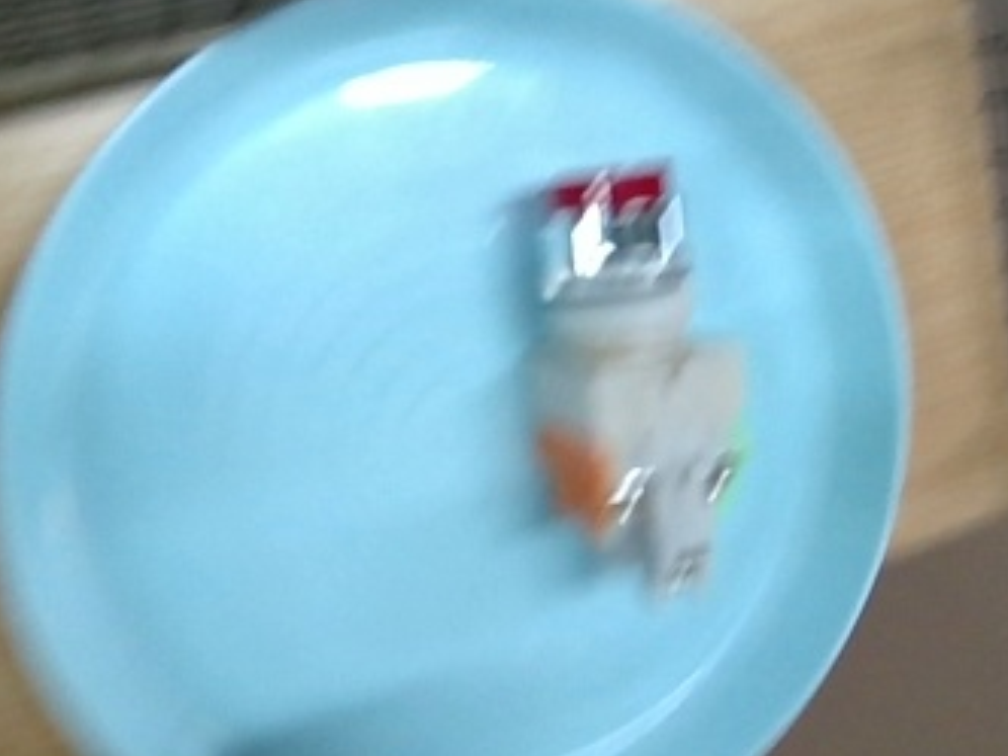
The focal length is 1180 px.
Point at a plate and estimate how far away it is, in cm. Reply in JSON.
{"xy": [311, 617], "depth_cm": 24.0}
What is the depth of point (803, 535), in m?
0.268
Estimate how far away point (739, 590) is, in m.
0.267
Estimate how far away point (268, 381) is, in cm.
22.9
